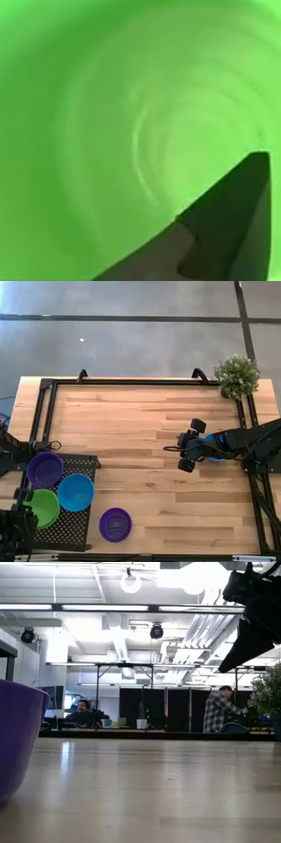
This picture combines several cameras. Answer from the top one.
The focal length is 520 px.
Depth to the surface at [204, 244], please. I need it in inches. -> Close to 2.7 inches.
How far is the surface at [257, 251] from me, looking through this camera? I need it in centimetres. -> It's about 8.4 centimetres away.
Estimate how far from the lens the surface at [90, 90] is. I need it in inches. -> I'd say 6.2 inches.
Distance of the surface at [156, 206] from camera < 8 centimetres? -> No.
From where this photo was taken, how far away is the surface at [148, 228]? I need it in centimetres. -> 16.3 centimetres, roughly.
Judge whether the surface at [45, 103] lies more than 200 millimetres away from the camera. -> No.
